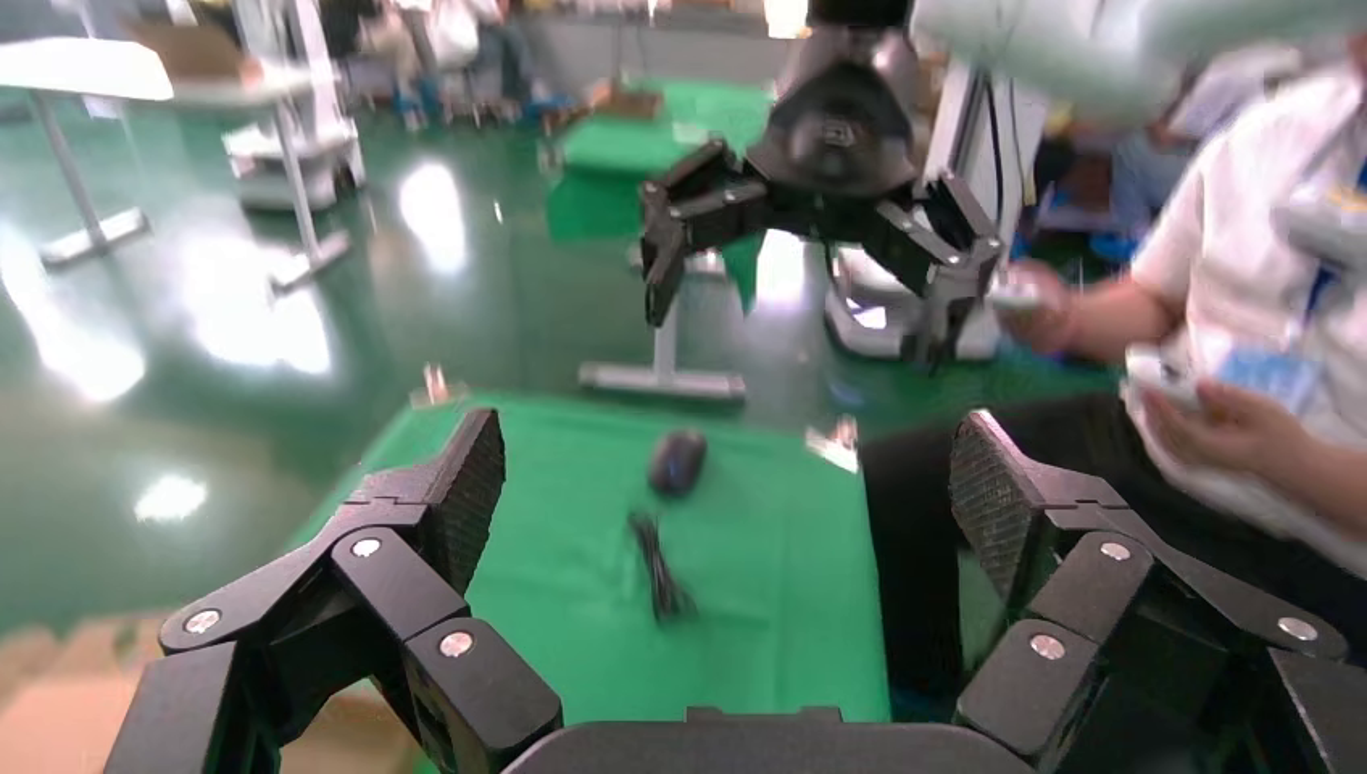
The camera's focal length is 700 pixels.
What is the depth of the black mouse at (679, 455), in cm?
76.2
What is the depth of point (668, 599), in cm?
63.9
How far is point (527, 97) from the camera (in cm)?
430.1
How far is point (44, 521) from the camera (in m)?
1.599
